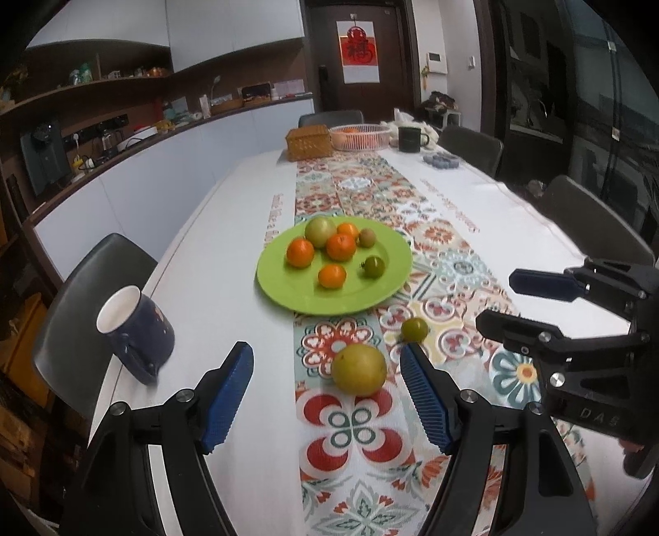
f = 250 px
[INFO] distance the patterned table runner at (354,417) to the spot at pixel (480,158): 35 inches.
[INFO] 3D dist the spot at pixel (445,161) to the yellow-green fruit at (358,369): 28 inches.
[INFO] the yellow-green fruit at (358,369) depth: 8 inches.
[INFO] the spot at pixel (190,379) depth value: 10 inches.
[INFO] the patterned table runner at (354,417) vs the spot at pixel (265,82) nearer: The patterned table runner at (354,417).
